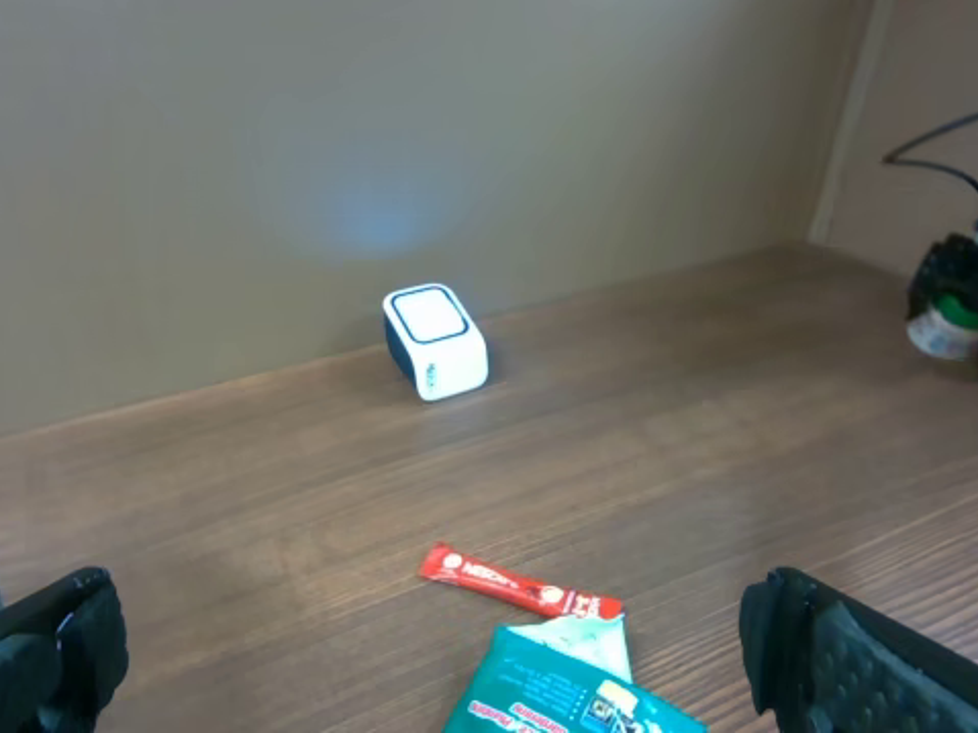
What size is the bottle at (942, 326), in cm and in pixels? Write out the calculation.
Actual span: about 6.7 cm
Edges: (923, 312), (976, 350)
Span in the image = sqrt((976 - 923)^2 + (350 - 312)^2) = 65 px
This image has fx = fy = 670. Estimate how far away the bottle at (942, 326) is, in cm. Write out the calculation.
Distance from the camera = focal length * actual span / span in the image = 670 * 6.7 / 65 = 69.1 cm
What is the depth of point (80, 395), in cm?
72.4
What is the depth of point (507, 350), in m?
0.829
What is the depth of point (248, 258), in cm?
73.1
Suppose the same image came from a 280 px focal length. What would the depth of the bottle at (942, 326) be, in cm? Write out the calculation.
Distance from the camera = focal length * actual span / span in the image = 280 * 6.7 / 65 = 28.9 cm
